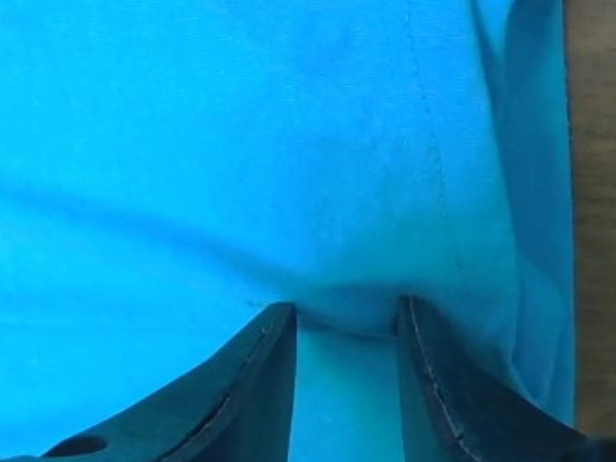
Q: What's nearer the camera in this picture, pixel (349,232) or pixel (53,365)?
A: pixel (349,232)
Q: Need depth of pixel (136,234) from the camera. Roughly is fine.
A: roughly 166 millimetres
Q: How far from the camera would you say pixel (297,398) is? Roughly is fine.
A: roughly 165 millimetres
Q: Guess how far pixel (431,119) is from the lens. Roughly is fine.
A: roughly 131 millimetres
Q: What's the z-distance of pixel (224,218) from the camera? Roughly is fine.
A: roughly 155 millimetres
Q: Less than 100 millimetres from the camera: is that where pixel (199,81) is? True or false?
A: false
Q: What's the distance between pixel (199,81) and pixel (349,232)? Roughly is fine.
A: roughly 46 millimetres
